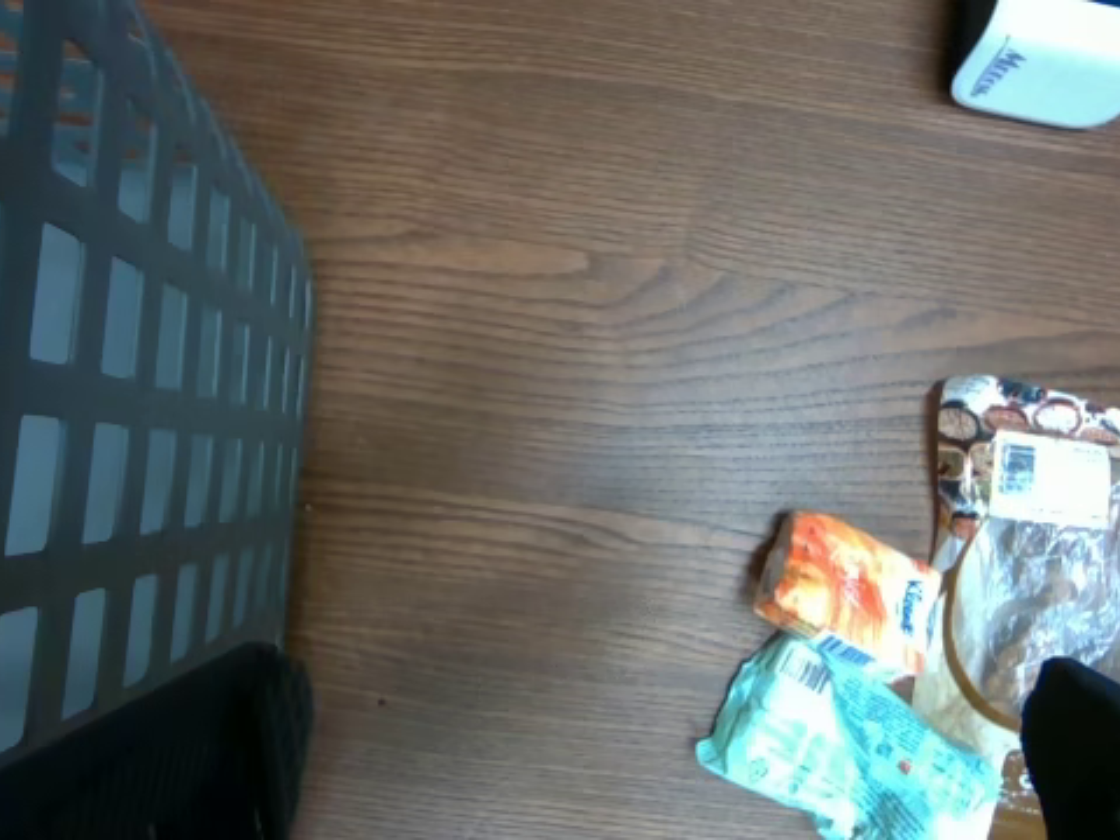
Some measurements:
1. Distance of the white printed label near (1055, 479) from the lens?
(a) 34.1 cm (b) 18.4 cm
a
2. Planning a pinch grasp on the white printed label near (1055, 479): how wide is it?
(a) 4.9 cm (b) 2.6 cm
a
